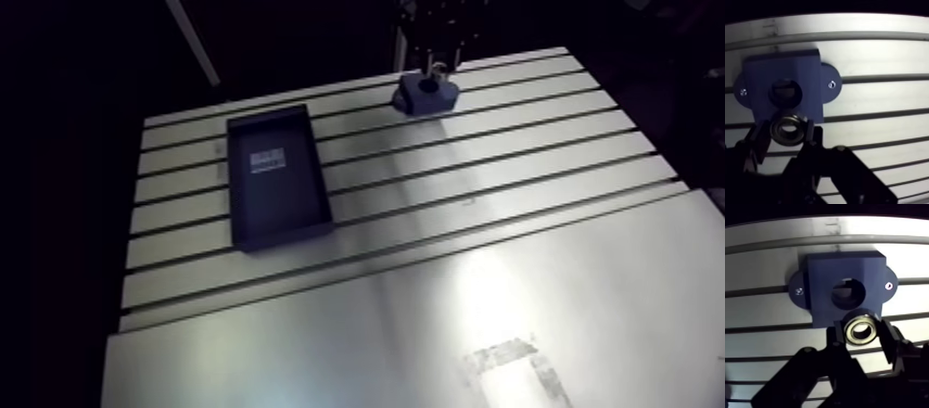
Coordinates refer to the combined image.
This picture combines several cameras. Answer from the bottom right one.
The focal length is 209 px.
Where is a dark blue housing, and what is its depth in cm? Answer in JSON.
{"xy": [838, 277], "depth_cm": 19.4}
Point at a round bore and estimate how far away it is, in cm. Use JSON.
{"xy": [847, 293], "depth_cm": 22.7}
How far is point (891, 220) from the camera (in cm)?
19.3
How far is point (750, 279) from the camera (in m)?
0.21
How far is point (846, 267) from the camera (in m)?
0.19
